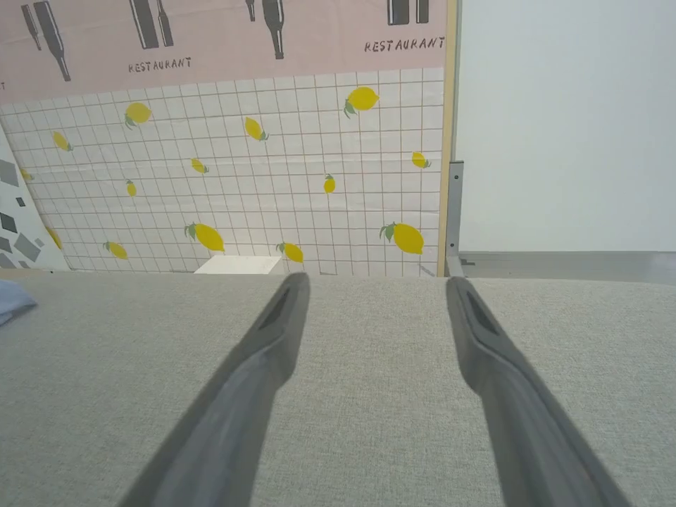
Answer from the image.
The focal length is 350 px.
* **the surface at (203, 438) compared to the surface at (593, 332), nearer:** the surface at (203, 438)
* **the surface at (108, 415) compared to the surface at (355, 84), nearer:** the surface at (108, 415)
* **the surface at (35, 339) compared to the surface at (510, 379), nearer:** the surface at (510, 379)
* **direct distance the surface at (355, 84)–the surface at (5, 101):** 99 cm
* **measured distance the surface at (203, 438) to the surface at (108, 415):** 28 cm
